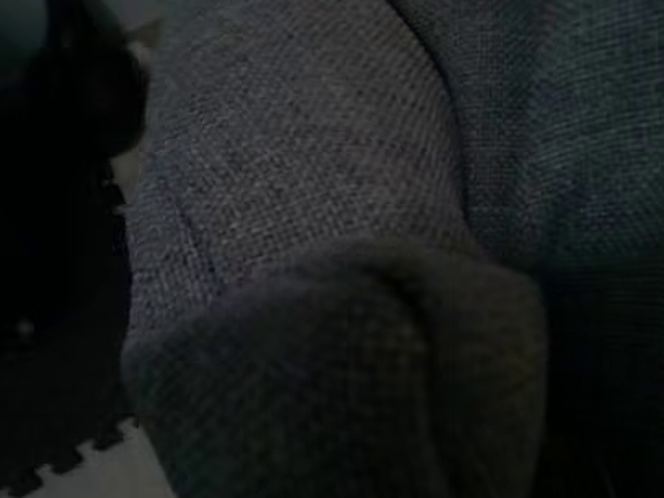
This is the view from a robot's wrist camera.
The range from the camera to the point at (535, 211) is three inches.
The point at (535, 211) and the point at (493, 40) are one inch apart.
Along the camera's viewing axis, the point at (398, 422) is three inches out.
Seen from the camera, the point at (261, 485) lies at a depth of three inches.
